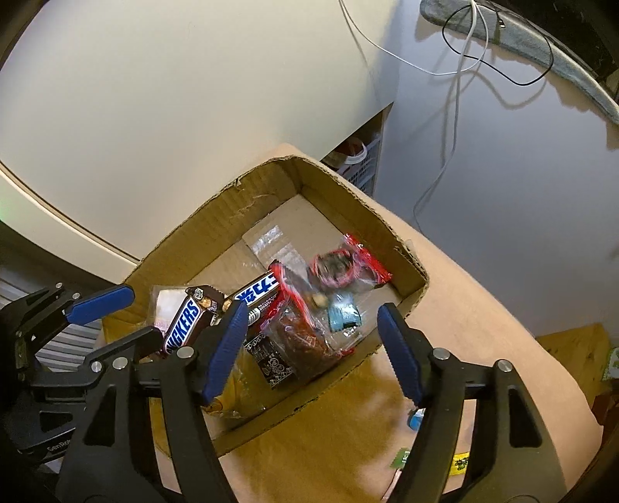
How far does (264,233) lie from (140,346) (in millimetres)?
157

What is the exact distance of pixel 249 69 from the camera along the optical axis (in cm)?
20.4

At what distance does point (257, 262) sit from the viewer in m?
0.224

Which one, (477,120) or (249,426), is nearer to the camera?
(249,426)

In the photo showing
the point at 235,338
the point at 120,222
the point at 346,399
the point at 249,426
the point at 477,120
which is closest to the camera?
the point at 235,338

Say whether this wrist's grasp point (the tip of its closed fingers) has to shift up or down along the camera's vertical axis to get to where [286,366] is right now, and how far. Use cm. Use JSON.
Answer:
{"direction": "down", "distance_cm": 6.1}

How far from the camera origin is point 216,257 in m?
0.231

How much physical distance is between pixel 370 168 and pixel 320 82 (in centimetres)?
44.1

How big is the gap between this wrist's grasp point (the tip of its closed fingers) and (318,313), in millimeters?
54

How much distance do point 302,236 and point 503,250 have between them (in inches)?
25.41

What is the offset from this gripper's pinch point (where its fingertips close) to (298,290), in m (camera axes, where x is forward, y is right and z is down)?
(0.048, -0.010, -0.004)

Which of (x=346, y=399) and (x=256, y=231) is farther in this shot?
(x=256, y=231)

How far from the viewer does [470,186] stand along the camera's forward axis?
0.495m

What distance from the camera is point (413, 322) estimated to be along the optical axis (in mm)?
186

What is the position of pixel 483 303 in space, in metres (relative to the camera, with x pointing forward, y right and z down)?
(0.180, 0.166, 0.055)

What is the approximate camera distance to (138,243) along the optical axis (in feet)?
0.769

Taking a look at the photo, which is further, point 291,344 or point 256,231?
point 256,231

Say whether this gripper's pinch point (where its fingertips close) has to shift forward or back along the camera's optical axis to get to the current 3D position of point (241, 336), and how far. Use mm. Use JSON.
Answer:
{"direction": "back", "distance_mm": 27}

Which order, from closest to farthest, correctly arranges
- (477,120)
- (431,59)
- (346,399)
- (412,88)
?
(346,399), (431,59), (477,120), (412,88)

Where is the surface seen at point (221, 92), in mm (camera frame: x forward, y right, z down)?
(202, -94, -163)

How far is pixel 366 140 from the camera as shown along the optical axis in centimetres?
59.1

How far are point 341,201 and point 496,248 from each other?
25.04 inches

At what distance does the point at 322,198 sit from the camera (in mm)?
221

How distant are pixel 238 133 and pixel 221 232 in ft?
0.433

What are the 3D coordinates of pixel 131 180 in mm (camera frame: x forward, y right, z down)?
(185, -180, -67)

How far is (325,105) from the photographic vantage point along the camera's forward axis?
338 millimetres

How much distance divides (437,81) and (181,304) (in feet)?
1.868
